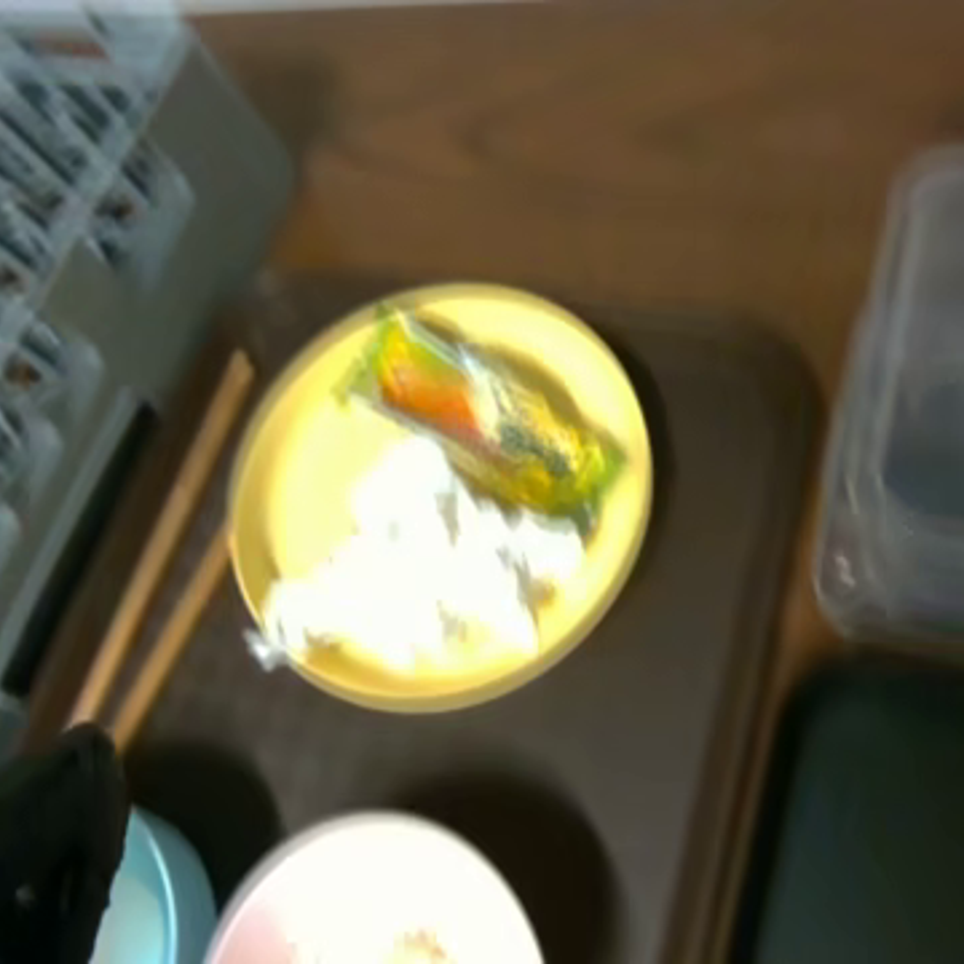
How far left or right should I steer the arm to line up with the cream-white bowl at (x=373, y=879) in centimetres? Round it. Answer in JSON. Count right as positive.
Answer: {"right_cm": -6}
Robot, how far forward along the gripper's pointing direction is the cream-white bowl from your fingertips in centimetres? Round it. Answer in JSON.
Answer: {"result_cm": 14}
